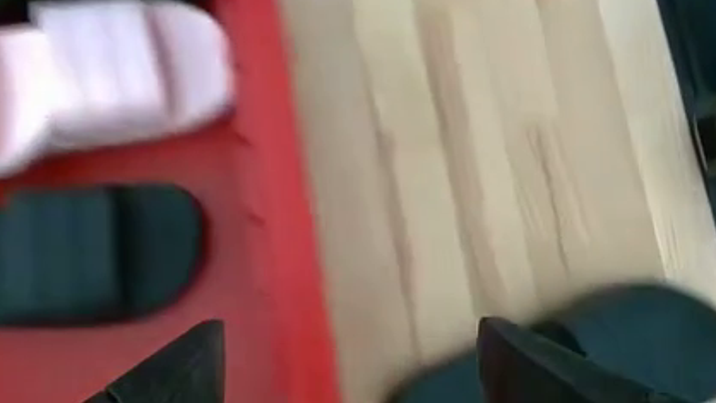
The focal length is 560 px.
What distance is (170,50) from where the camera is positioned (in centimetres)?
38.5

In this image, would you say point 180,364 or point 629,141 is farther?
point 629,141

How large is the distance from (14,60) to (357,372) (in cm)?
31.4

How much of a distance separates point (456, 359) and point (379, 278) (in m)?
0.077

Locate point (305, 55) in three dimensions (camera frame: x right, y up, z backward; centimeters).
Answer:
(-4.2, 11.2, -43.5)

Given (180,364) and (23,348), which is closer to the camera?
(180,364)

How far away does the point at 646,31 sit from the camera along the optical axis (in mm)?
451

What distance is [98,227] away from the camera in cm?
35.7

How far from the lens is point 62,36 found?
14.09 inches

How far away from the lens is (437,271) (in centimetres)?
41.0

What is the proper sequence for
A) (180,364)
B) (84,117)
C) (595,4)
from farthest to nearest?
(595,4) > (84,117) > (180,364)

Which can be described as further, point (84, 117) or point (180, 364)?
point (84, 117)

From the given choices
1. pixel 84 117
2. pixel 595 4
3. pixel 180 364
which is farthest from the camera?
pixel 595 4

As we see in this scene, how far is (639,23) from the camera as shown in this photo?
0.453 m

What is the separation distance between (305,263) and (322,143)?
8.90 inches

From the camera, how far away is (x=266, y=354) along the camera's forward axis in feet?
1.271

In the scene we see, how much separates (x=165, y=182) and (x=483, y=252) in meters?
0.239

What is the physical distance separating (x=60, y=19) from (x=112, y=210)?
134mm

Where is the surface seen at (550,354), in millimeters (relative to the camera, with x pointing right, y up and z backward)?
(29, -23, -86)

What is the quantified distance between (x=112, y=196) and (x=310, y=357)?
23.5cm

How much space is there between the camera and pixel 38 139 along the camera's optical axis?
0.347 m

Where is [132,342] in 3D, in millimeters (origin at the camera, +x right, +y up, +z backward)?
(-164, -102, -383)

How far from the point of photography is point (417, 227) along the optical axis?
1.361 ft
